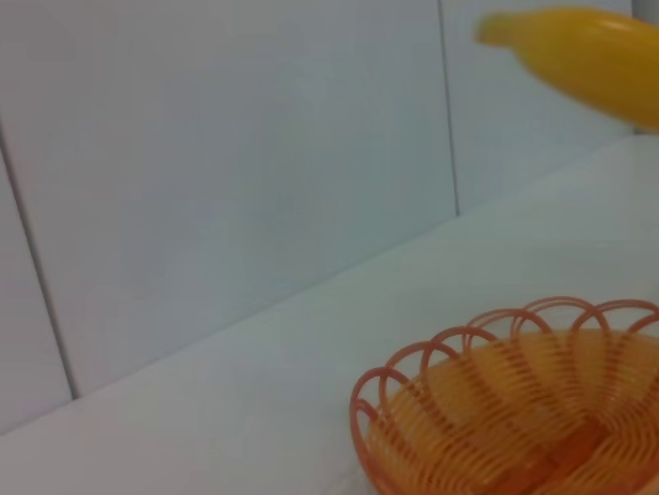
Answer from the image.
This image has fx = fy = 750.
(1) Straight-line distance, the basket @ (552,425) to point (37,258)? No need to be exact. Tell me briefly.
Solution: The distance from the basket @ (552,425) to point (37,258) is 29 centimeters.
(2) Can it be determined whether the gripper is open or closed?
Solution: No, the gripper's fingers are not clearly visible, so its state cannot be determined.
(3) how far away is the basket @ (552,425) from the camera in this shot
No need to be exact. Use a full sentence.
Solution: The camera's distance to the basket @ (552,425) comes out to 34 centimeters.
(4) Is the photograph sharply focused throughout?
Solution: No, the image is somewhat soft, and the yellow object at the upper right is noticeably blurred.
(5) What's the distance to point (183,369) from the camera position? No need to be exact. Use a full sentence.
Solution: In this image, the depth of point (183,369) is roughly 48 centimeters.
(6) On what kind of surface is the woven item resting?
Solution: A plain, pale, flat surface
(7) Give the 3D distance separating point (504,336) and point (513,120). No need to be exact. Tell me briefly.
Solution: The Euclidean distance from point (504,336) to point (513,120) measures 35 centimeters.
